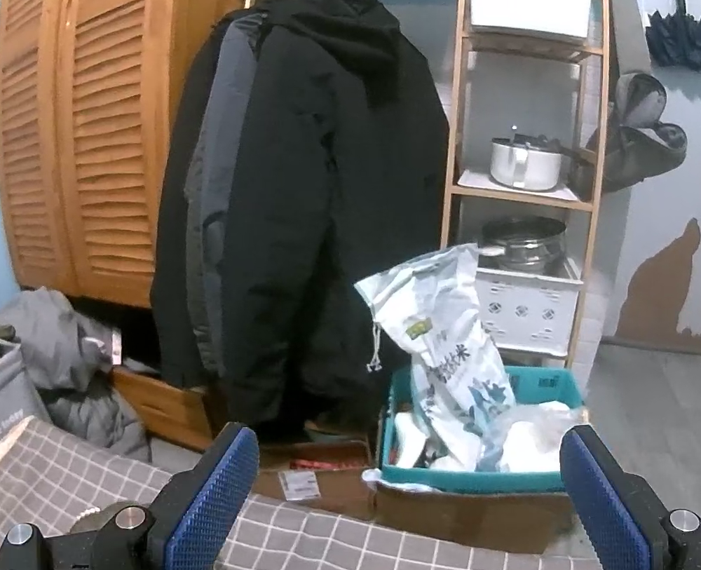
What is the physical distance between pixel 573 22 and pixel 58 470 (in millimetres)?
1120

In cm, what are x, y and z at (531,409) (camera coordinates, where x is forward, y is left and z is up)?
(60.2, -27.5, -19.0)

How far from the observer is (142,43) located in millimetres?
677

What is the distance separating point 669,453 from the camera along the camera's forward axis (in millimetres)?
942

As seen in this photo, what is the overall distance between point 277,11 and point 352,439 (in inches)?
34.60

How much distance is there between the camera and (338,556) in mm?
419

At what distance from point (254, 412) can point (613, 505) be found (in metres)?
0.721

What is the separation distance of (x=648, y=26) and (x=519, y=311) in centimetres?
119.4

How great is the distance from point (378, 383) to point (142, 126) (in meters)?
0.668

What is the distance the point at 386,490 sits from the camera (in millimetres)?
607

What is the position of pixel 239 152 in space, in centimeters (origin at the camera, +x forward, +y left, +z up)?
(64.6, 17.8, 20.8)

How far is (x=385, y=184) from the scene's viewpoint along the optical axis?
28.26 inches

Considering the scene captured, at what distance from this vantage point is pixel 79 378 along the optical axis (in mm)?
874

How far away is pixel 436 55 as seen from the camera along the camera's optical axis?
0.968 m

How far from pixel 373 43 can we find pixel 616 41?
1.579 ft

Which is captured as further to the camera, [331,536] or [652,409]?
[652,409]

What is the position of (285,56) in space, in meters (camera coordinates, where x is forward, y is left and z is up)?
(0.619, 0.113, 0.364)

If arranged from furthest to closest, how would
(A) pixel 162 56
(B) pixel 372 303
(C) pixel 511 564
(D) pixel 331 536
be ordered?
(A) pixel 162 56, (B) pixel 372 303, (D) pixel 331 536, (C) pixel 511 564

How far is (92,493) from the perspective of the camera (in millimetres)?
501

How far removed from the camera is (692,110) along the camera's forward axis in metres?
1.121

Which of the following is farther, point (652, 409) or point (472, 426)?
point (652, 409)

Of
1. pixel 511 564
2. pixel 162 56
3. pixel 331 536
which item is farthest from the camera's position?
pixel 162 56

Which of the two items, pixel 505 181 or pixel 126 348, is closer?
pixel 505 181
